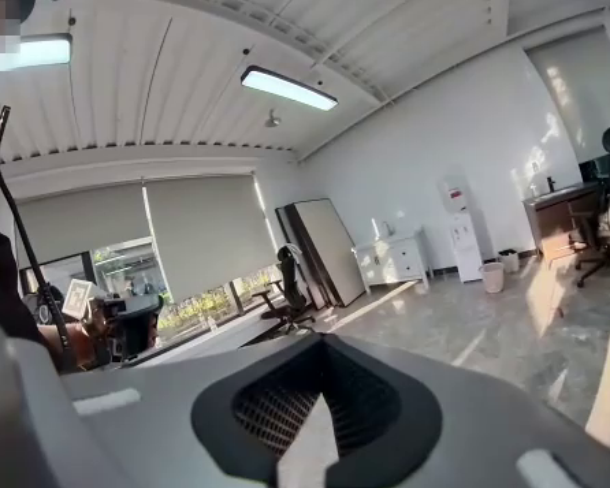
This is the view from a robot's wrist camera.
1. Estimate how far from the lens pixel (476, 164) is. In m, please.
approx. 2.10m
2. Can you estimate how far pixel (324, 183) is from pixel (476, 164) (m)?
approx. 2.66m
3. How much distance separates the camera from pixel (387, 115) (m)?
approx. 2.77m
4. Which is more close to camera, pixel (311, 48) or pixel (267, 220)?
pixel (311, 48)
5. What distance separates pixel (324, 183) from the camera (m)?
approx. 3.96m
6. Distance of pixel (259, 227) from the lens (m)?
approx. 3.52m
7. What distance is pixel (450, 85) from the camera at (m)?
approx. 2.00m
